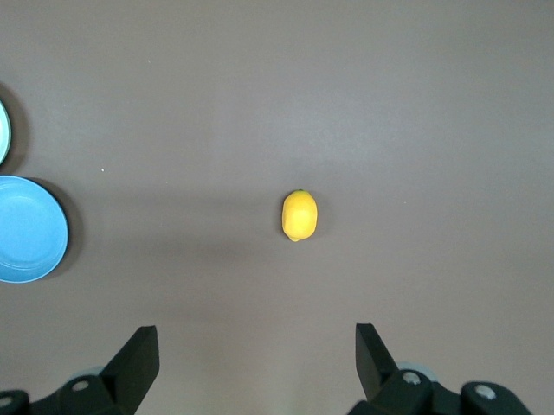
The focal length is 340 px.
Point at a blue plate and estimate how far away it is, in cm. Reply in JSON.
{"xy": [26, 229], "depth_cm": 61.0}
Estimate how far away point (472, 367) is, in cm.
67.0
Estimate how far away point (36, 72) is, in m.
0.58
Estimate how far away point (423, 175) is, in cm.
61.1
